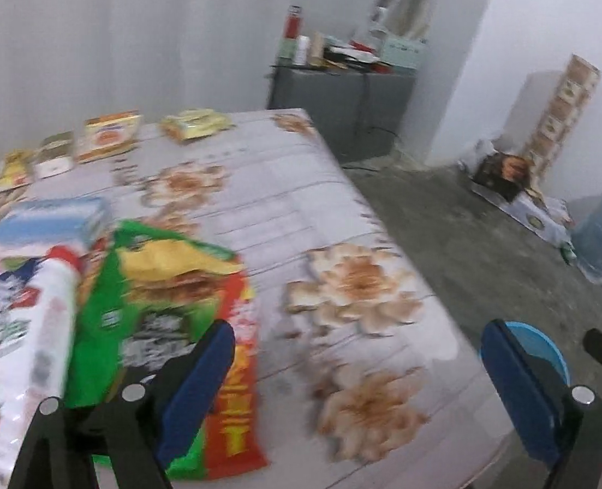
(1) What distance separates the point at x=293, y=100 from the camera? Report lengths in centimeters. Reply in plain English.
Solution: The point at x=293, y=100 is at a depth of 103.2 centimeters.
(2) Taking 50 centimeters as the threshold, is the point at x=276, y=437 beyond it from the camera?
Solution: No
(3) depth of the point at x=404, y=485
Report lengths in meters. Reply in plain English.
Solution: From the viewpoint of this photo, the point at x=404, y=485 is 0.190 meters away.
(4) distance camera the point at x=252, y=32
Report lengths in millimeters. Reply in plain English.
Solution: Relative to the camera, the point at x=252, y=32 sits at a depth of 921 millimeters.
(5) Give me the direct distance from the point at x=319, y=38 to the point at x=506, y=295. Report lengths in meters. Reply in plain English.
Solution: The 3D distance between the point at x=319, y=38 and the point at x=506, y=295 comes to 1.142 meters.
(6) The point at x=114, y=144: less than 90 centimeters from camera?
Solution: Yes
